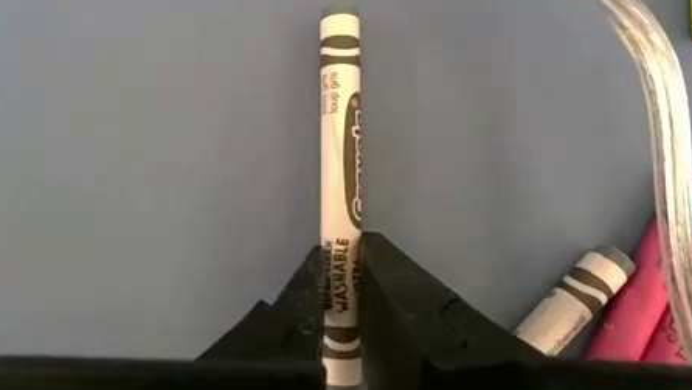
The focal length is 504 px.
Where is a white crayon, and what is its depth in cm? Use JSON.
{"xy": [341, 121], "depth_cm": 10.1}
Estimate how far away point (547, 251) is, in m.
0.107
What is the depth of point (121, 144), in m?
0.111
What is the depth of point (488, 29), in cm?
11.3
